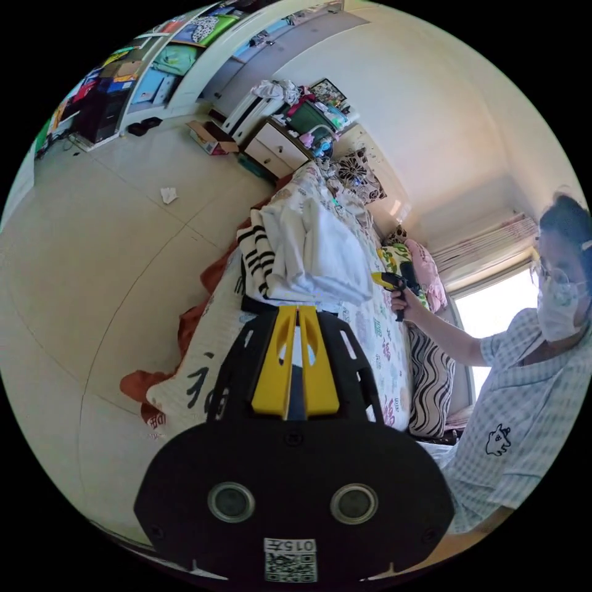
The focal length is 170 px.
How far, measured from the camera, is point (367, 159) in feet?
4.184

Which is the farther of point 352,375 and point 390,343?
point 390,343

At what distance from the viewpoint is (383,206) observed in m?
1.702

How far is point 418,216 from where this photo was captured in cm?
178.3

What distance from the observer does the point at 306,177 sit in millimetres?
889

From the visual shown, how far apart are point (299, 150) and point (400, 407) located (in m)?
1.943

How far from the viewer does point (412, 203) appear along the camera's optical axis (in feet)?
5.461

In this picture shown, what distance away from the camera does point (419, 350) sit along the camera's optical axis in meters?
1.327

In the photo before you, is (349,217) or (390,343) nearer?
(390,343)

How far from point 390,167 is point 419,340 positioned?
6.009ft

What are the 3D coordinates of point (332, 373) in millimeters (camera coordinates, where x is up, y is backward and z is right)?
(-32, -74, 15)

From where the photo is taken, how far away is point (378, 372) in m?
0.685

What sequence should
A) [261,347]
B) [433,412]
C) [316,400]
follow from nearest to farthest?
[316,400] < [261,347] < [433,412]

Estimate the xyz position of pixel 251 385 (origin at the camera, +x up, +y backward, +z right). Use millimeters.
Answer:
(-35, -67, -20)

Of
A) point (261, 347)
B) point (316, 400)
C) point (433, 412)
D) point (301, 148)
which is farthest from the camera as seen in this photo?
point (301, 148)

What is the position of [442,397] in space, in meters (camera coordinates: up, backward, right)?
(-0.708, -0.901, 1.070)

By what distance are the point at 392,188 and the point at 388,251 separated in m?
0.794

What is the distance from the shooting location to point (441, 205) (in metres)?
1.589

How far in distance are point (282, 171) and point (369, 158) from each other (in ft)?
3.203

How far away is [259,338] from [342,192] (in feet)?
5.118

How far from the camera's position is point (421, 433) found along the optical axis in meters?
0.804

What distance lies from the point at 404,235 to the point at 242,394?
2.334 m

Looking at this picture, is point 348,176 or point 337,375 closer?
point 337,375
